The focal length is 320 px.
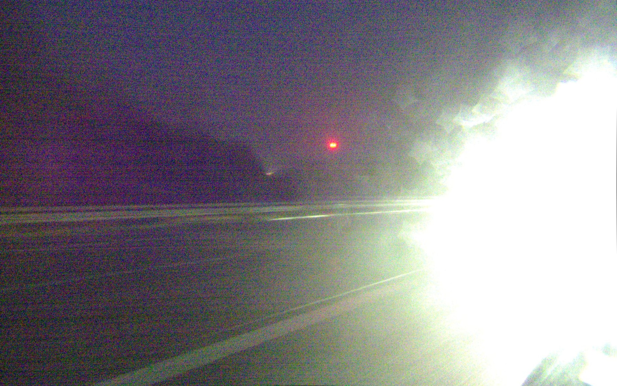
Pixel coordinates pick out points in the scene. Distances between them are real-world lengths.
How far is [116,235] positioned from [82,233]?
144cm

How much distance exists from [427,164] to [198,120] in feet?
117

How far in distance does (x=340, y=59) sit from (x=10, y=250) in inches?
390

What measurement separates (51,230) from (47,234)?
1.58 feet

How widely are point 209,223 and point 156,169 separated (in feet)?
29.9

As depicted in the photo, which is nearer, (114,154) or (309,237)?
(309,237)

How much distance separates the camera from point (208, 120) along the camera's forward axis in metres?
21.0

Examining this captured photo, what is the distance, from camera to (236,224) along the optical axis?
14190mm

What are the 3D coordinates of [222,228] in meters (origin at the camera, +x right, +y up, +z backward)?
(-3.23, -1.48, -12.54)

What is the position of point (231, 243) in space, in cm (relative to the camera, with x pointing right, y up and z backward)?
(-209, -148, -916)

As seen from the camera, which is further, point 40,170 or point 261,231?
point 40,170

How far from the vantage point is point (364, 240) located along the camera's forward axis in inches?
388

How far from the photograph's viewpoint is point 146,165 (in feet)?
65.8

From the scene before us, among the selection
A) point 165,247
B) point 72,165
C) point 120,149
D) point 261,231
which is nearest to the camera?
point 165,247

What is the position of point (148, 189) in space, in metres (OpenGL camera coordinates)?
(-8.76, -0.03, -17.95)

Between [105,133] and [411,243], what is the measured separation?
61.8 feet

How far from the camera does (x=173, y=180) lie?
66.2 ft

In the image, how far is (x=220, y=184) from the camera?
2354 cm

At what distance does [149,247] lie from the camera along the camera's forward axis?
8271mm

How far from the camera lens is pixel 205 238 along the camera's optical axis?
9907 millimetres

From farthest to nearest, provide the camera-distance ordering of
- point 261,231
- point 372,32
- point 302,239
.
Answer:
point 261,231
point 302,239
point 372,32

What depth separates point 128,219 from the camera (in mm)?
13263

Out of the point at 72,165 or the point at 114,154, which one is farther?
the point at 114,154
